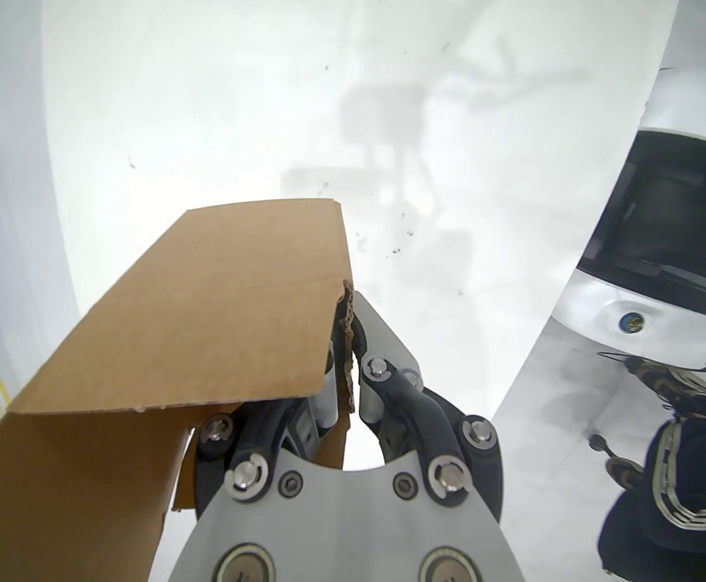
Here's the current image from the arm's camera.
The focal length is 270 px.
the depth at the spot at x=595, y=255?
24.0 inches
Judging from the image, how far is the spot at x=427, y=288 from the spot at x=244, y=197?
8.2 inches
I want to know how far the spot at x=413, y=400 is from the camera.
3.0 inches
